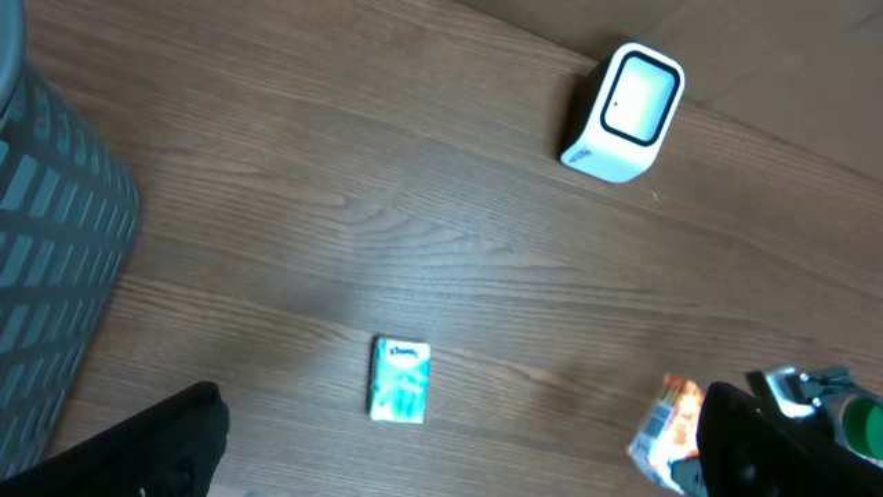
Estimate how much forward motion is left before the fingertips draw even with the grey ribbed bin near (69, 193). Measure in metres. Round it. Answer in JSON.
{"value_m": 0.16}
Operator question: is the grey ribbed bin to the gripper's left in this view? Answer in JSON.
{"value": true}
